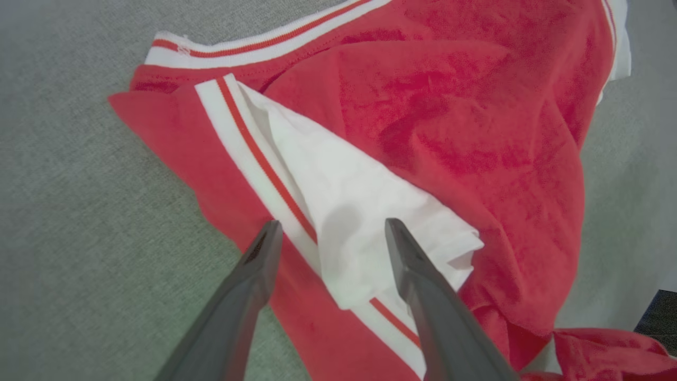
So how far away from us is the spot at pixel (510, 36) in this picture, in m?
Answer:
0.161 m.
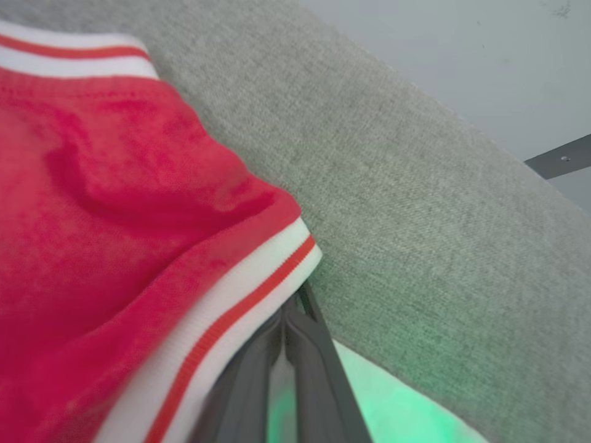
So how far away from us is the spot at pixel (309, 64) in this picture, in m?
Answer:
0.117 m.
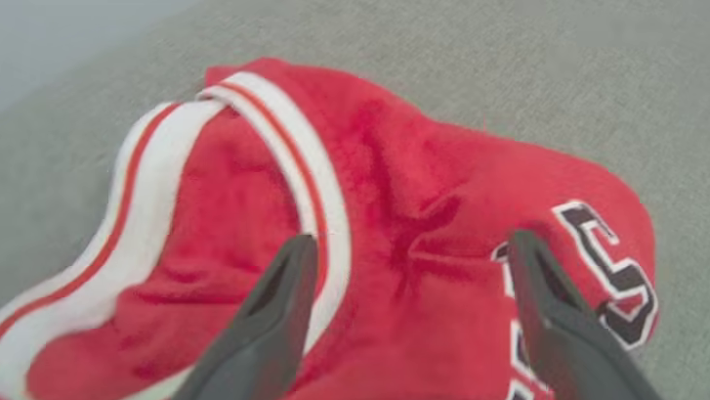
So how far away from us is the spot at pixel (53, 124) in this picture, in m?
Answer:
0.254 m.
